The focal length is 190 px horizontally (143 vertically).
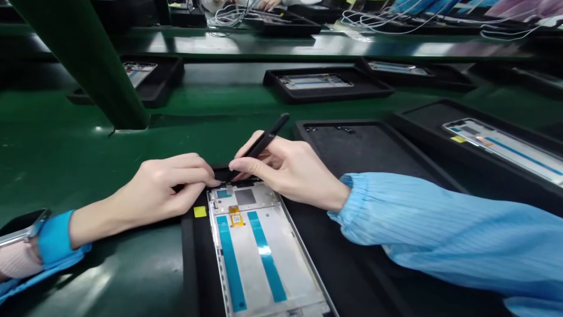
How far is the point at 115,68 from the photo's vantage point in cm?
16.4

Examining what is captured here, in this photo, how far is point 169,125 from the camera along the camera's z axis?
0.253 m

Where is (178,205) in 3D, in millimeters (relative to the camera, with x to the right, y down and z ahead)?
(-85, 52, 142)

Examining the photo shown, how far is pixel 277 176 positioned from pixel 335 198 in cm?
5.2

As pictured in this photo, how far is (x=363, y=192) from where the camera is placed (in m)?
0.180

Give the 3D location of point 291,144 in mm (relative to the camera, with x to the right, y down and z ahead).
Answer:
(8, -17, 169)

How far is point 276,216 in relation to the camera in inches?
7.64

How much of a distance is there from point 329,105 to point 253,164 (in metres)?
0.284

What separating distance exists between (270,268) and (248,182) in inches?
3.89

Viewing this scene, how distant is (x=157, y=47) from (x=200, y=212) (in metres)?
0.982

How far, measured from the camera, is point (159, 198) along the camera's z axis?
132 mm

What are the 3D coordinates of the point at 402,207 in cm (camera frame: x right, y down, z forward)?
(8.5, 4.7, 16.9)

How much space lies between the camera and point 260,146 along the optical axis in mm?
168

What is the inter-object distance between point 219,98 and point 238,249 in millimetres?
335

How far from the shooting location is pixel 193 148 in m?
0.242

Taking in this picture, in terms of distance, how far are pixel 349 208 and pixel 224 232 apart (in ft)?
0.361

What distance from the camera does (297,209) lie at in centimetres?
20.3

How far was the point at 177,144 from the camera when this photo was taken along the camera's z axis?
9.38 inches
